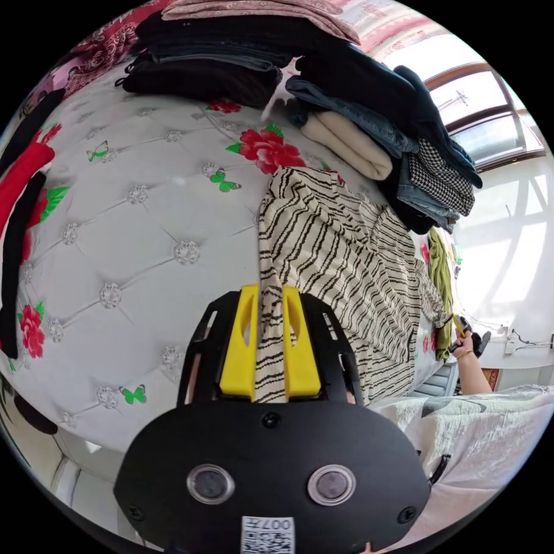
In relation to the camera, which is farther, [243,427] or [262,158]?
[262,158]

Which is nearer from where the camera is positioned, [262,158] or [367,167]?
[262,158]

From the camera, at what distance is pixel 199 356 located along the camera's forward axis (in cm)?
6.9

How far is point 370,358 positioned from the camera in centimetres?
32.7

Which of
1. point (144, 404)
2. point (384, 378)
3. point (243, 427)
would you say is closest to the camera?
point (243, 427)

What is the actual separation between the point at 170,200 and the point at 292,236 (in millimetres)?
197

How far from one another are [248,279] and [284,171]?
187 mm

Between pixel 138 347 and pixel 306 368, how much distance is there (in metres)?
0.220

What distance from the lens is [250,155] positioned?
0.287 metres

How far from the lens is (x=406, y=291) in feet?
1.323

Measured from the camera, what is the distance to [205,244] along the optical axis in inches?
8.99

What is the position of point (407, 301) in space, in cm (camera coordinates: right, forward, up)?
(37.7, 41.2, -6.6)

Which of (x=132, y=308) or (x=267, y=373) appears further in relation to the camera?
(x=267, y=373)

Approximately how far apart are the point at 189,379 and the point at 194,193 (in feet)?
0.849

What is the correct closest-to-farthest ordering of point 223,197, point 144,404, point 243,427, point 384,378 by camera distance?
point 243,427
point 144,404
point 223,197
point 384,378

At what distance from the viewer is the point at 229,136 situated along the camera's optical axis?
0.903ft

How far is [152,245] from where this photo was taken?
7.69 inches

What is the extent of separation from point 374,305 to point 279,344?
23.9 centimetres

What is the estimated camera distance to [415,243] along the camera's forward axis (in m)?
0.578

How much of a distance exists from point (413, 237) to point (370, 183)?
310mm

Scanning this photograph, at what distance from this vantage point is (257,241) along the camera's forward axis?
0.264m

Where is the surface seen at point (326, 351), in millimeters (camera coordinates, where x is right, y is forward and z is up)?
(23, 74, -35)

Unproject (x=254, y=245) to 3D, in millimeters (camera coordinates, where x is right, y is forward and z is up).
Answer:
(-34, 261, 48)
